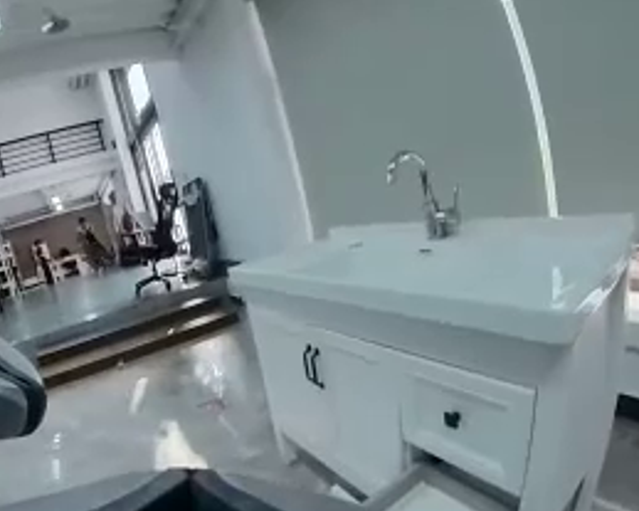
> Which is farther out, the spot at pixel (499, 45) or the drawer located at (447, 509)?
The spot at pixel (499, 45)
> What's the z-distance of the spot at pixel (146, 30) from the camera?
3.27 meters
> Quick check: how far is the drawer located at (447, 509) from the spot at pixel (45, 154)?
4.82 meters
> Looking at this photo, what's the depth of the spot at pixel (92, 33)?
2.87 meters
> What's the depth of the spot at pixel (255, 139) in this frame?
3.05 meters
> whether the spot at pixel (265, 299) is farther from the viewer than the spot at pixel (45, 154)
No
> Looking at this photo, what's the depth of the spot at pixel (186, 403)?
1.98 meters
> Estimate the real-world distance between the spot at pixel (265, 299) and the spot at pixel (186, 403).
1.21 meters
